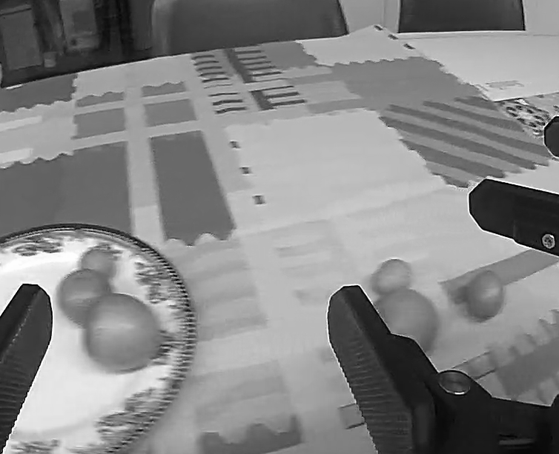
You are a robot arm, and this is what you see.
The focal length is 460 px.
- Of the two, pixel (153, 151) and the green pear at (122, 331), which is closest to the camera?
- When pixel (153, 151) and the green pear at (122, 331) are compared by distance to the camera, the closer is the green pear at (122, 331).
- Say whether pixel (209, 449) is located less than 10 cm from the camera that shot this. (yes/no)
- no
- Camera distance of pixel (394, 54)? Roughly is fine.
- The range from the camera to pixel (394, 54) is 71 cm.
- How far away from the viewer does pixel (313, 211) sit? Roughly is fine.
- The photo places pixel (313, 211) at a depth of 41 cm.
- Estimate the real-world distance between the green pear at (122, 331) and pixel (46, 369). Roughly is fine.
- The straight-line distance between the green pear at (122, 331) and pixel (46, 369) is 7 cm.
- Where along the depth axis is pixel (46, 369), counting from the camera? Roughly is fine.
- The depth of pixel (46, 369) is 26 cm.
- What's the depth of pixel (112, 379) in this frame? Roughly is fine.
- Pixel (112, 379) lies at roughly 27 cm from the camera.
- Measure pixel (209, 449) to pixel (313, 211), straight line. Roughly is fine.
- The direct distance between pixel (209, 449) and pixel (313, 211) works out to 23 cm.
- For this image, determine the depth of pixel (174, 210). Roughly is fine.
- Pixel (174, 210) lies at roughly 40 cm from the camera.
